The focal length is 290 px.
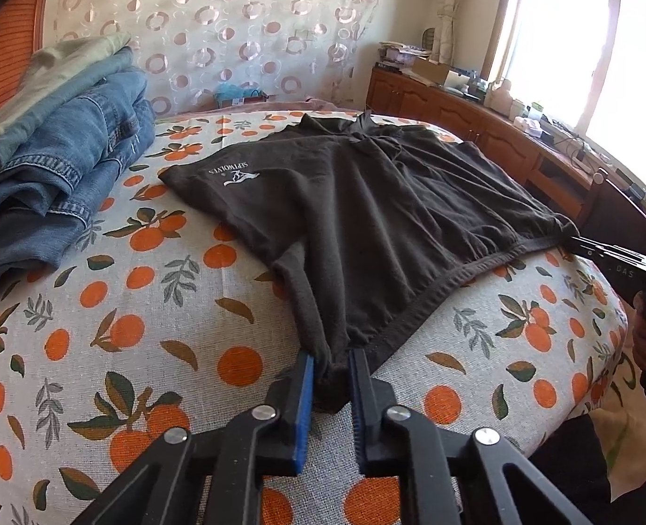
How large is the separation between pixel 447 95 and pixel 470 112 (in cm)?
20.3

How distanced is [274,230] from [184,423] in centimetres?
12.6

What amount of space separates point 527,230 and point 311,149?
0.766 ft

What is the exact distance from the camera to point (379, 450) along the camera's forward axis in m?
0.062

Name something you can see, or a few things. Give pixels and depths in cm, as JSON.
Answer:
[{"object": "dark shirt", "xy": [375, 208], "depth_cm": 20.8}]

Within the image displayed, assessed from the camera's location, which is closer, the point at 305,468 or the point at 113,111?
the point at 305,468

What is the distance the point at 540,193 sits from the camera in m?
1.076

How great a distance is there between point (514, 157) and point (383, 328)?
1456 millimetres

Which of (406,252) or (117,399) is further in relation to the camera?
(406,252)

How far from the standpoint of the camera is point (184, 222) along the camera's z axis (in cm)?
19.0

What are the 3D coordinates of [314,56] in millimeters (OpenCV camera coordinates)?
(-76, -1498, 1707)

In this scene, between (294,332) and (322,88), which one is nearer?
(294,332)

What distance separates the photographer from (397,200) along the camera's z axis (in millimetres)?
219

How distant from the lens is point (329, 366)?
0.119m

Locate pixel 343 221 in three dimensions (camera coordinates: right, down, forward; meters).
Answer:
(0.014, -0.029, 0.199)

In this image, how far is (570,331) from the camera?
0.165 meters

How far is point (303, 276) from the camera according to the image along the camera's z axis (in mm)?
154

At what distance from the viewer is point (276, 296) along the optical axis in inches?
6.11
